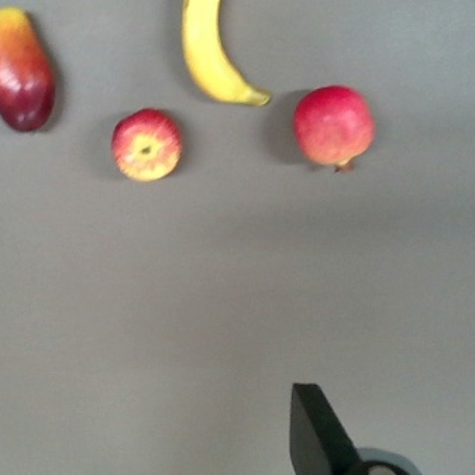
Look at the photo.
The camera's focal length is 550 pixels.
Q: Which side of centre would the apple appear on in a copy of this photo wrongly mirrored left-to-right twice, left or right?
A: left
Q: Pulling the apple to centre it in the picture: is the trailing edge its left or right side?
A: left
